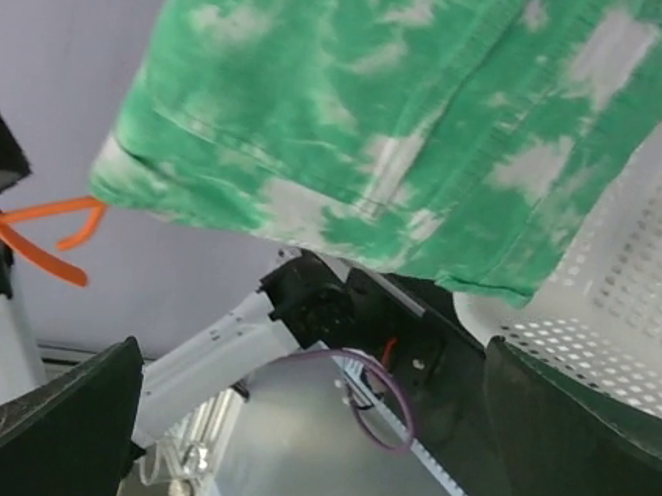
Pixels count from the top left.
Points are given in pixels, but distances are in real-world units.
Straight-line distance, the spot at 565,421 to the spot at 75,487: 85 mm.
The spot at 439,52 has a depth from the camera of 277 mm.
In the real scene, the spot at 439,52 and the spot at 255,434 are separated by 761 mm, point to point.
